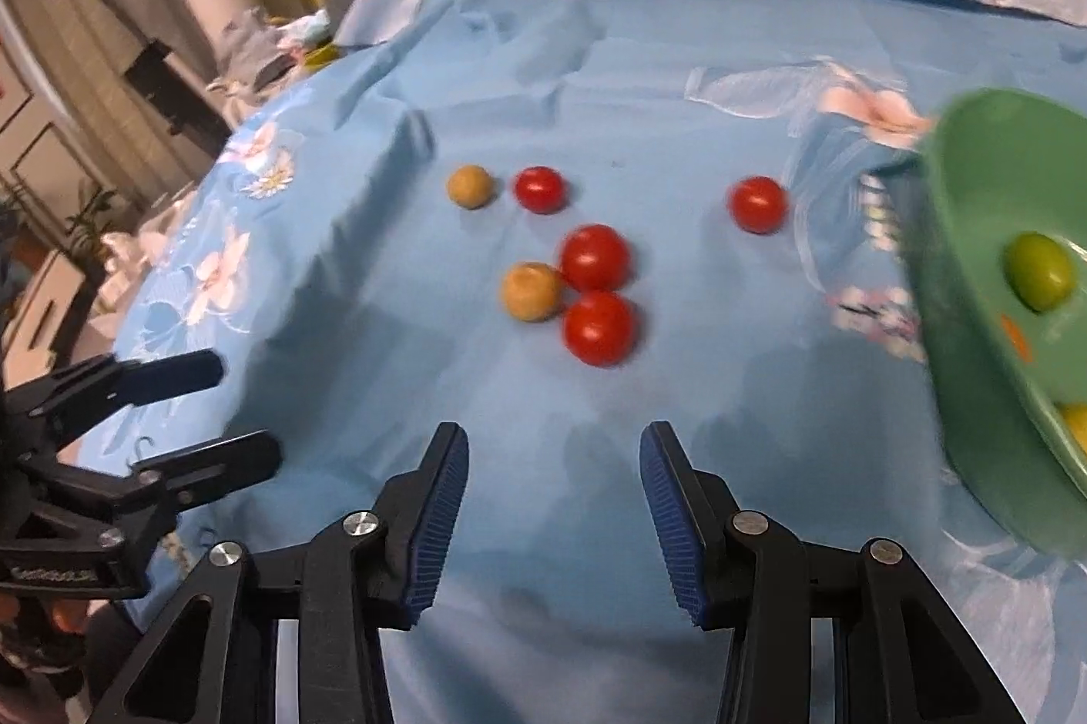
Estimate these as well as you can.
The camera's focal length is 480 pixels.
Operator: Edge to edge, how wide is the tan round fruit in mm?
Robot: 27
Operator: Say the depth of the tan round fruit. Give it in mm.
Robot: 194
